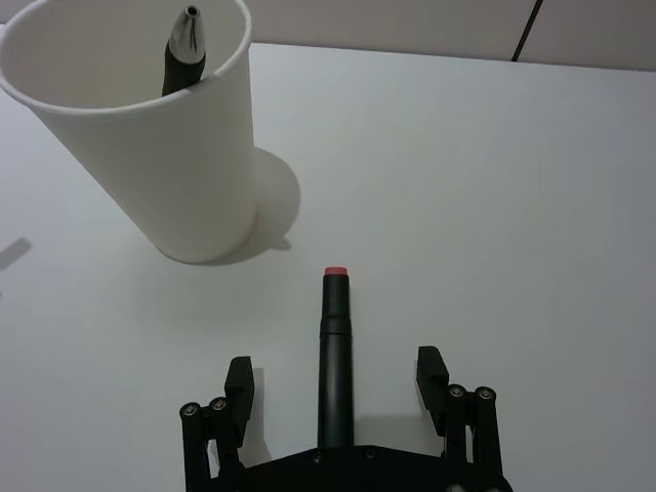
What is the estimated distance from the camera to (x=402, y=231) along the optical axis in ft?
0.81

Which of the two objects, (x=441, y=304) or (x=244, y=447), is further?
(x=441, y=304)

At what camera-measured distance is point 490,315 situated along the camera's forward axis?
22.1 cm

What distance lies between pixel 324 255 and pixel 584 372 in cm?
15.0

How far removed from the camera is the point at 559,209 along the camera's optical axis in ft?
0.84

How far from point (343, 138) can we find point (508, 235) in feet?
0.41

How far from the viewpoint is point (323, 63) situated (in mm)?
320

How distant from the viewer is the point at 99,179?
163 millimetres

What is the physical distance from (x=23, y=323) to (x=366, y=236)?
19.4 cm

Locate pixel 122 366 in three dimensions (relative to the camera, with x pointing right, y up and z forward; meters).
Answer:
(-0.104, -0.061, 0.205)

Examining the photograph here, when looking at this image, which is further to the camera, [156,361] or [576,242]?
[576,242]

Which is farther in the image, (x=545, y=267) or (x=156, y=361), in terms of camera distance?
(x=545, y=267)

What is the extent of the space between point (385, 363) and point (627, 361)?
0.13 meters

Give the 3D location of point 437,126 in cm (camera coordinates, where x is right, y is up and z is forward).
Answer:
(7.9, 8.6, 28.6)

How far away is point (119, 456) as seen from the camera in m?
0.18

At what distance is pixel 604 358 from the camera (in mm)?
210

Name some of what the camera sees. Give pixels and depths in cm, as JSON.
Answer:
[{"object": "pen", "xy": [335, 313], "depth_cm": 20.2}]

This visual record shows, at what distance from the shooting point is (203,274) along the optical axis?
0.748 ft
